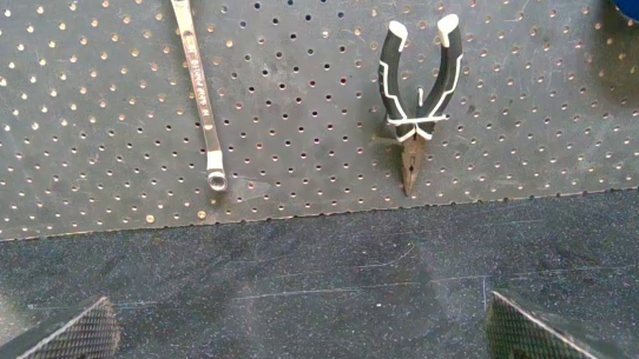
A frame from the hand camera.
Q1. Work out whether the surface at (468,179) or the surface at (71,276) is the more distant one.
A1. the surface at (468,179)

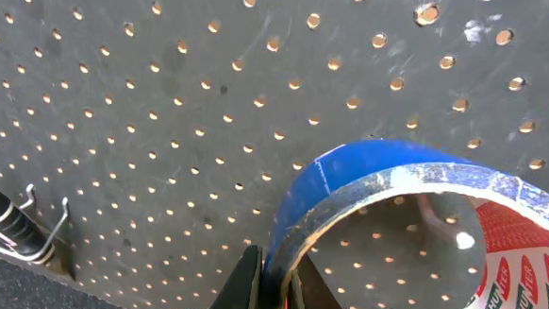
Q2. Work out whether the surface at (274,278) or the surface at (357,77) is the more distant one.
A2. the surface at (357,77)

